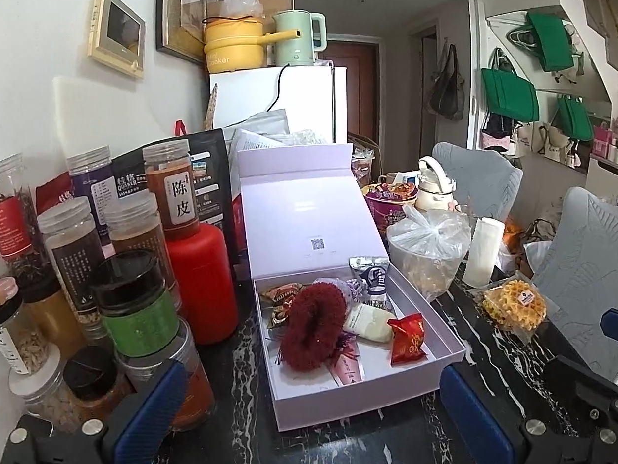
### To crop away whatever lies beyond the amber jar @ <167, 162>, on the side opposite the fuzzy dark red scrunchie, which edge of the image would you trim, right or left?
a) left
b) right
a)

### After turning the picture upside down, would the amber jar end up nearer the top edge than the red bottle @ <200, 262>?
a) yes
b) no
b)

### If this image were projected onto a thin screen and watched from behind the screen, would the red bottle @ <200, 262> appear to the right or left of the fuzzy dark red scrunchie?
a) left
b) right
b)

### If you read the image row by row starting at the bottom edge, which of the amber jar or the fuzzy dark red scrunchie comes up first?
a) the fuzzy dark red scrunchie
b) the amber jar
a)

